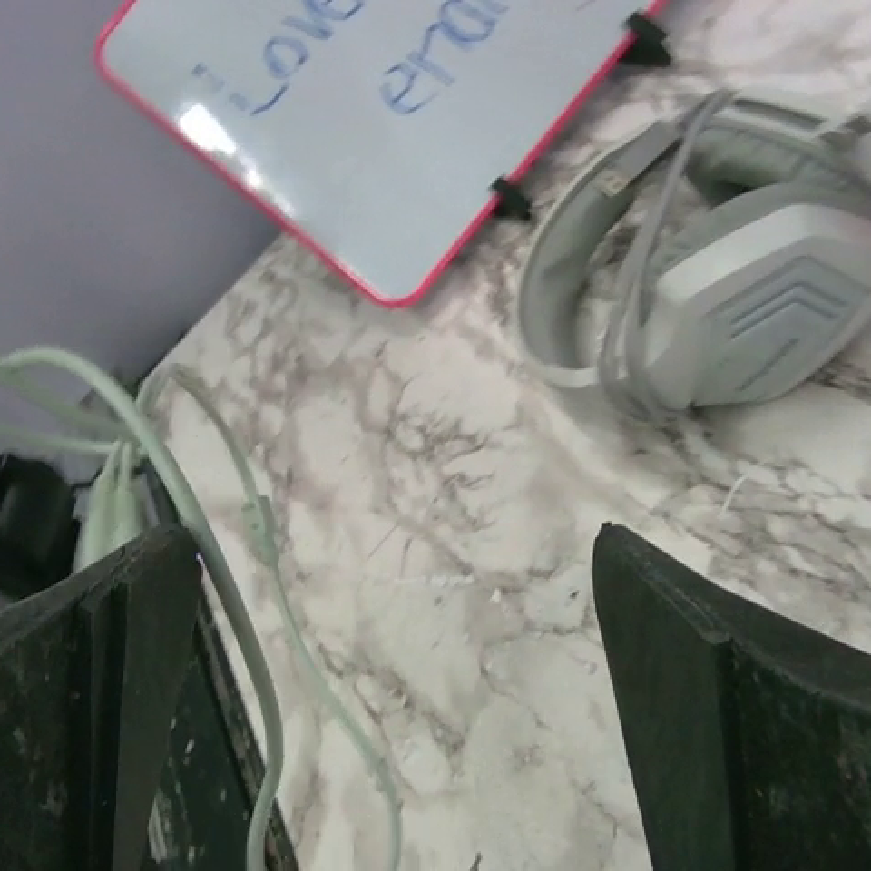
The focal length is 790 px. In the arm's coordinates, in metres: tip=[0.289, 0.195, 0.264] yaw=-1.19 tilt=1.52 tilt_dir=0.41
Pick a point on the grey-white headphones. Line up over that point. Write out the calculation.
Grey-white headphones: pixel (744, 300)
Going straight down, the gripper lands at: (741, 793)
Gap right in the picture ≈ 0.067 m
Gap up in the picture ≈ 0.172 m
Picture right, in the arm's axes = (cos(yaw), sin(yaw)) = (cos(-1.19), sin(-1.19)) = (0.372, -0.928)
Picture up, in the arm's axes = (-sin(yaw), cos(yaw)) = (0.928, 0.372)
Move = gap right × picture right + gap up × picture up = 0.067 × (0.372, -0.928) + 0.172 × (0.928, 0.372) = (0.185, 0.002) m
Target = tip + move = (0.289, 0.195) + (0.185, 0.002) = (0.474, 0.197) m
Length of the move = √(0.185² + 0.002²) = 0.185 m
Lined up already (within 0.02 m)? 0.185 ≥ 0.02, so no
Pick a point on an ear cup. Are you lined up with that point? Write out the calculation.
Ear cup: pixel (770, 198)
Going straight down, the gripper lands at: (741, 793)
Gap right in the picture ≈ 0.090 m
Gap up in the picture ≈ 0.205 m
Picture right, in the arm's axes = (cos(yaw), sin(yaw)) = (cos(-1.19), sin(-1.19)) = (0.372, -0.928)
Picture up, in the arm's axes = (-sin(yaw), cos(yaw)) = (0.928, 0.372)
Move = gap right × picture right + gap up × picture up = 0.090 × (0.372, -0.928) + 0.205 × (0.928, 0.372) = (0.224, -0.007) m
Target = tip + move = (0.289, 0.195) + (0.224, -0.007) = (0.513, 0.188) m
Length of the move = √(0.224² + (-0.007)²) = 0.224 m
Lined up (within 0.02 m)? 0.224 ≥ 0.02, so no
